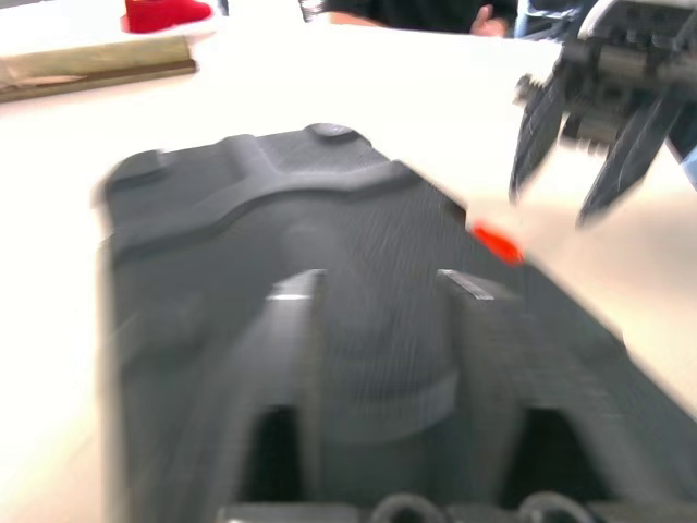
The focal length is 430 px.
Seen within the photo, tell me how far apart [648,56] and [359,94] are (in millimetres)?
304

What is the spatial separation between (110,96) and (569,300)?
1.563ft

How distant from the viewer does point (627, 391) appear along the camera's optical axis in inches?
5.69

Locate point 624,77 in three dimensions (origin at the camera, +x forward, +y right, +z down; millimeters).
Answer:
(191, 126, -84)

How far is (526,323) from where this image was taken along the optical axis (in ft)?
0.25

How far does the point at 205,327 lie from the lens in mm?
164

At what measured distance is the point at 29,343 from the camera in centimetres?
19.7

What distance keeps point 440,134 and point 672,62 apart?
20.1 cm

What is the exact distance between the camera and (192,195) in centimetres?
22.9

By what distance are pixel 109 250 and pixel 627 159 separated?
0.780 ft

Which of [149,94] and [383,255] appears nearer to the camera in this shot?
[383,255]

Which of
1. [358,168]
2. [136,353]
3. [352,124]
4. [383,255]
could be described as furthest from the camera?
[352,124]

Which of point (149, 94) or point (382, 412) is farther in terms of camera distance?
point (149, 94)

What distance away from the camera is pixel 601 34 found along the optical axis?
0.634ft

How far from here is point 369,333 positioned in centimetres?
15.9

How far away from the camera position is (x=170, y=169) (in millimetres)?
252

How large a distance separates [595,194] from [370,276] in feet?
0.34

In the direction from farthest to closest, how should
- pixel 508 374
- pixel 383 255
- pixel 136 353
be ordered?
pixel 383 255 → pixel 136 353 → pixel 508 374

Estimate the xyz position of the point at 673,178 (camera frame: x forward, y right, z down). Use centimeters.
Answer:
(31.2, 24.1, -6.3)

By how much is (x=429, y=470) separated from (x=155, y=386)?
0.10m

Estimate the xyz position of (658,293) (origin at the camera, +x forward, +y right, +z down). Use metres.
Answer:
(0.223, 0.164, 0.016)

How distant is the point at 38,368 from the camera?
0.19 metres

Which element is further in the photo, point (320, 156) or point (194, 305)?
point (320, 156)
